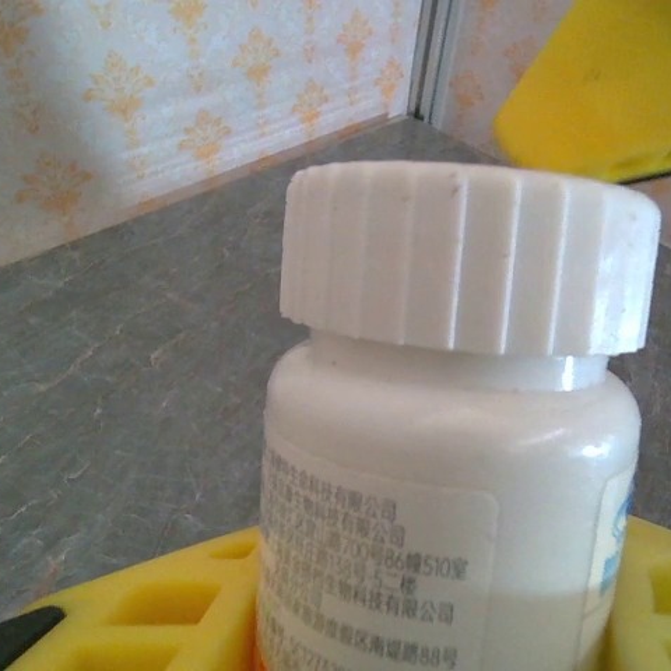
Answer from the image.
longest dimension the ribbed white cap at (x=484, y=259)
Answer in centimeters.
Best guess, 4.4 centimeters.

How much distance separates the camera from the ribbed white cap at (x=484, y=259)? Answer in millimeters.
Roughly 54 millimeters from the viewpoint.

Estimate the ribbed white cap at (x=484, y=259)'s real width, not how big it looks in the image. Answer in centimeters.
1.8 centimeters wide.

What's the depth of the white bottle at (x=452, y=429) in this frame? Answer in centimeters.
Approximately 5.5 centimeters.

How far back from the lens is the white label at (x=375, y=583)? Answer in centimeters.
Depth: 5.7 centimeters.

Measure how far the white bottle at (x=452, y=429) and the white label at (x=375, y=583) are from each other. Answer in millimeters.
18 millimeters

